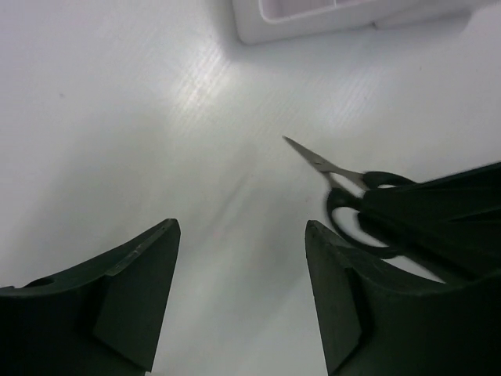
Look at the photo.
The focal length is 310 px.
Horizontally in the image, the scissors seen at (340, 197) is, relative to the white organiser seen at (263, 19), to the right.
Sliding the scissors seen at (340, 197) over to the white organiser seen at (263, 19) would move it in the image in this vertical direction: up.
